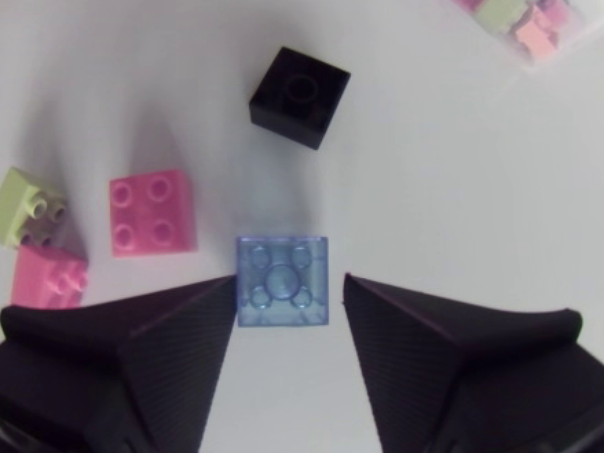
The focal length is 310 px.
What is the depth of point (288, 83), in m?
0.120
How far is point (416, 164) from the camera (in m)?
0.141
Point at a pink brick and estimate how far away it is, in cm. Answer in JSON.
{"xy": [150, 197], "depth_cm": 10.6}
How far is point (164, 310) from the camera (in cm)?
6.8
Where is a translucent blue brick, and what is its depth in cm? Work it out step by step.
Position in the image: (282, 263)
Edge pixels: (282, 238), (282, 325)
Size in the image = 325 - 238 = 87 px
Physical size ≈ 3.5 cm
Distance = focal length * physical size / size in the image = 310 * 3.5 / 87 = 12.5 cm
